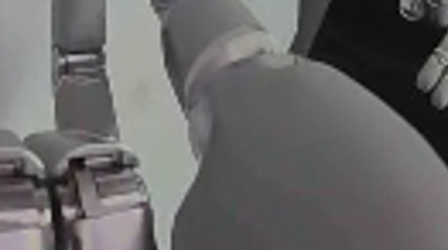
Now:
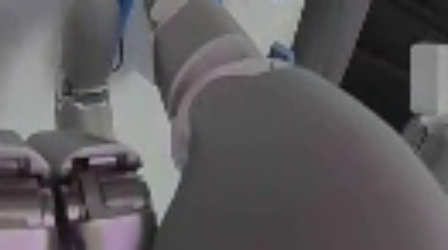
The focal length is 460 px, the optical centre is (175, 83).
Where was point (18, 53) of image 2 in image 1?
out of view
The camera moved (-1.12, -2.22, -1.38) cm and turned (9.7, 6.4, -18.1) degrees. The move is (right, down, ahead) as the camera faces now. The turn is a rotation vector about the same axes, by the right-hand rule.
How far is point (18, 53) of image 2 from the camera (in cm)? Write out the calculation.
Same point in image 1: out of view, so can't triangulate
Estimated depth ≈ 15.7 cm
